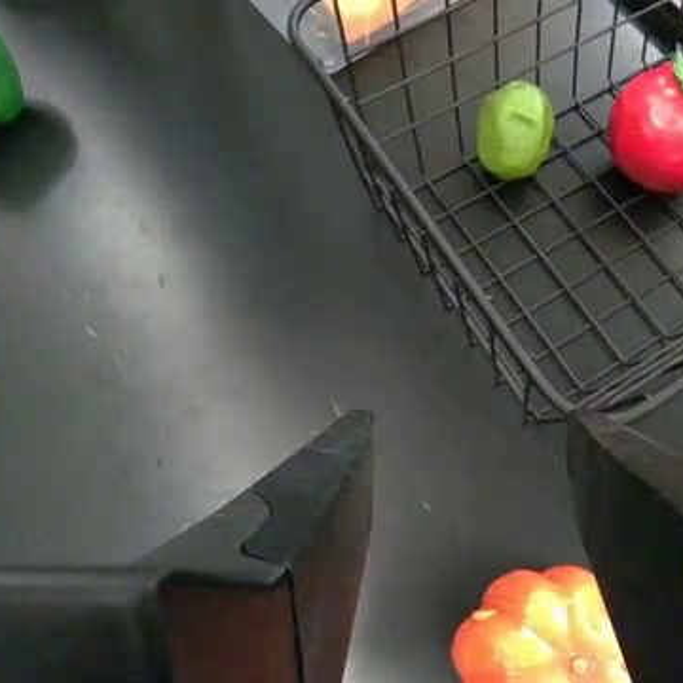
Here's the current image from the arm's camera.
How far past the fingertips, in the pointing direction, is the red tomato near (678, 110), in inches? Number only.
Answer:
9.6
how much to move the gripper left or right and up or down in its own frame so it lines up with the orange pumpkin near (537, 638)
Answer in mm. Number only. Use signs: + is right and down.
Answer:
(+30, +128)
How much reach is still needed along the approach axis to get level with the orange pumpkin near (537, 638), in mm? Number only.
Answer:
81
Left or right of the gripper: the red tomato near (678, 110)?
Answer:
right
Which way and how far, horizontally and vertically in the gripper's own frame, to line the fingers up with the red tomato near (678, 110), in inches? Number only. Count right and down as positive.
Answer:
(+4.6, -2.1)
